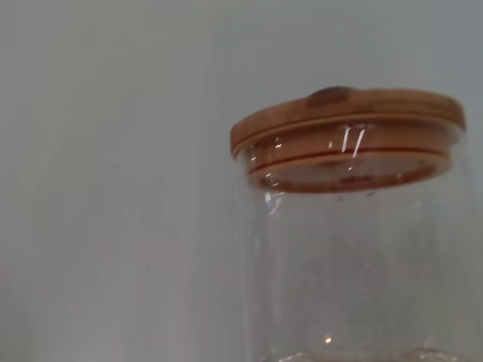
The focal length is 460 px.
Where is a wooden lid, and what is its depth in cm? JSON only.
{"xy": [346, 124], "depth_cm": 24.3}
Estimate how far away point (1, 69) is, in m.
0.804
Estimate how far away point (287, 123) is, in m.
0.252
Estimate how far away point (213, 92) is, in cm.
55.0
